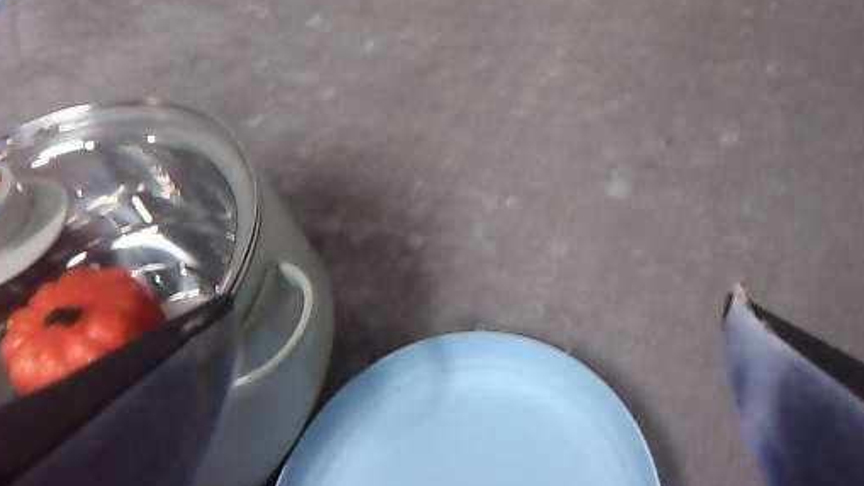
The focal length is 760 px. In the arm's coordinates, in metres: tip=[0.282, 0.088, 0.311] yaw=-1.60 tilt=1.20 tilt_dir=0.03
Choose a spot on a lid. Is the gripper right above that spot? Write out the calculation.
Lid: at (141, 189)
Going straight down, the gripper lands: below the image
Offset right in the image: about -0.246 m
Offset up in the image: about 0.268 m
Image right, in the arm's axes = (cos(yaw), sin(yaw)) = (cos(-1.60), sin(-1.60)) = (-0.029, -1.000)
Image up, in the arm's axes = (-sin(yaw), cos(yaw)) = (1.000, -0.029)
Move = offset right * image right + offset up * image up = -0.246 * (-0.029, -1.000) + 0.268 * (1.000, -0.029) = (0.275, 0.238) m
Goal = tip + move = (0.282, 0.088) + (0.275, 0.238) = (0.557, 0.326) m
Distance to move = sqrt(0.275^2 + 0.238^2) = 0.364 m
Lined up (within 0.02 m)? 0.364 >= 0.02, so no
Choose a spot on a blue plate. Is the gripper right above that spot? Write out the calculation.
Blue plate: at (465, 423)
Going straight down, the gripper lands: below the image
Offset right in the image: about -0.045 m
Offset up in the image: about 0.138 m
Image right, in the arm's axes = (cos(yaw), sin(yaw)) = (cos(-1.60), sin(-1.60)) = (-0.029, -1.000)
Image up, in the arm's axes = (-sin(yaw), cos(yaw)) = (1.000, -0.029)
Move = offset right * image right + offset up * image up = -0.045 * (-0.029, -1.000) + 0.138 * (1.000, -0.029) = (0.139, 0.041) m
Goal = tip + move = (0.282, 0.088) + (0.139, 0.041) = (0.421, 0.129) m
Distance to move = sqrt(0.139^2 + 0.041^2) = 0.145 m
Lined up (within 0.02 m)? 0.145 >= 0.02, so no
